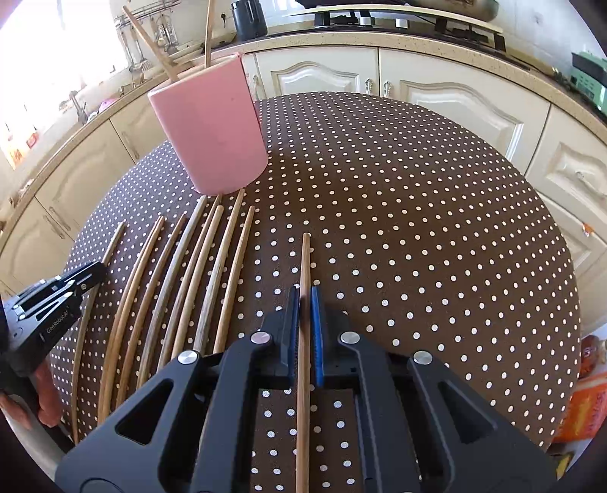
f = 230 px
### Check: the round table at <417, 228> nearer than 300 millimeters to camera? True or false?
True

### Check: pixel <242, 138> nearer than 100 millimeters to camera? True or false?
False

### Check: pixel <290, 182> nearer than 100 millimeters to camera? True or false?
False

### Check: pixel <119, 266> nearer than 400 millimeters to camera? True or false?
True

